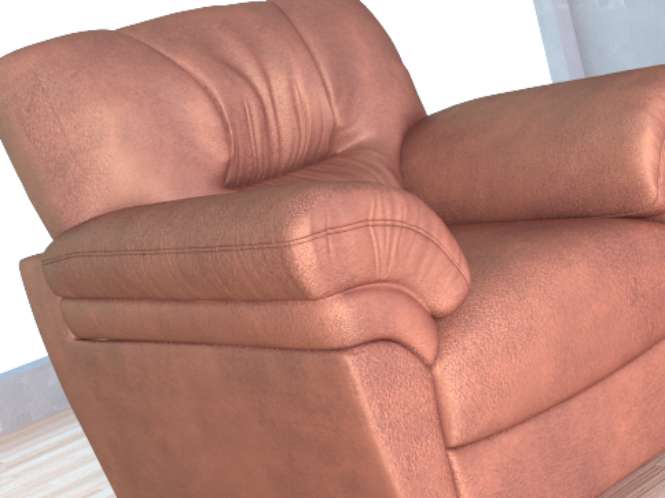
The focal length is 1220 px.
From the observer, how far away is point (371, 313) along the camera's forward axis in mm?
1551

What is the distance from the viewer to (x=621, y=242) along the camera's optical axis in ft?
6.08

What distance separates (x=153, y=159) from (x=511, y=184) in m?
0.62

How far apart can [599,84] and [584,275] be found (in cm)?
44

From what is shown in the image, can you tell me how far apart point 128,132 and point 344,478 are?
757mm

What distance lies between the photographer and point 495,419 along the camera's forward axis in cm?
166

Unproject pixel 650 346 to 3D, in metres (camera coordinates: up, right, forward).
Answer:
(-0.15, 0.50, 1.88)

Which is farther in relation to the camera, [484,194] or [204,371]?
[484,194]

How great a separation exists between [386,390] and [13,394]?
205 cm

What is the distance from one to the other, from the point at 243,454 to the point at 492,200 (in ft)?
2.15

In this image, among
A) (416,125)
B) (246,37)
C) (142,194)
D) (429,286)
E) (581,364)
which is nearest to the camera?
(429,286)

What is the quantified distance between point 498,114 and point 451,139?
0.11 metres

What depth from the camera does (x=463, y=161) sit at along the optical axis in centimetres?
223

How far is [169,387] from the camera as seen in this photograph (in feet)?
6.29

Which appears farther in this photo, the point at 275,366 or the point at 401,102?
the point at 401,102

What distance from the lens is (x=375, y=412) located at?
155 centimetres

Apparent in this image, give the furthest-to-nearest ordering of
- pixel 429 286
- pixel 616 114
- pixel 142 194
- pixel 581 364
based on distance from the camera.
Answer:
pixel 142 194 → pixel 616 114 → pixel 581 364 → pixel 429 286

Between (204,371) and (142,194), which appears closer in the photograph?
(204,371)

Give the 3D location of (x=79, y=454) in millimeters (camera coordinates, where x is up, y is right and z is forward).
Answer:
(-478, -587, 2992)

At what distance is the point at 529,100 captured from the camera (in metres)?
2.20

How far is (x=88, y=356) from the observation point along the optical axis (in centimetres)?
210

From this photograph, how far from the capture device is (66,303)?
6.81 ft

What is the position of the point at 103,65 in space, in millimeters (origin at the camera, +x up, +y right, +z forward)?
(319, -392, 2134)
